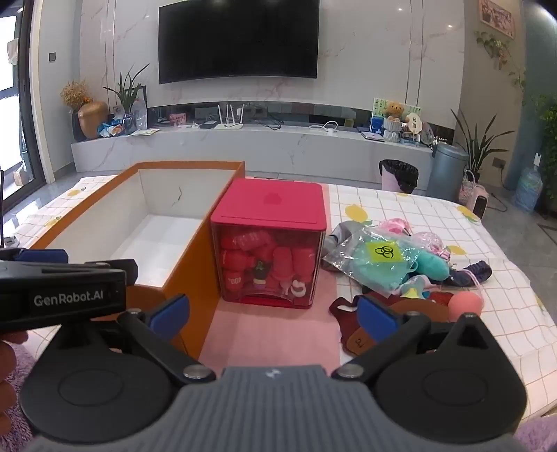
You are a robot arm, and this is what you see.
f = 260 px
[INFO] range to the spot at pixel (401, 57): 1.39 m.
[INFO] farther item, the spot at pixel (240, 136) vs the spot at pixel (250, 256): The spot at pixel (240, 136).
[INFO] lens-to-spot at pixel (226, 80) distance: 1.68 m.
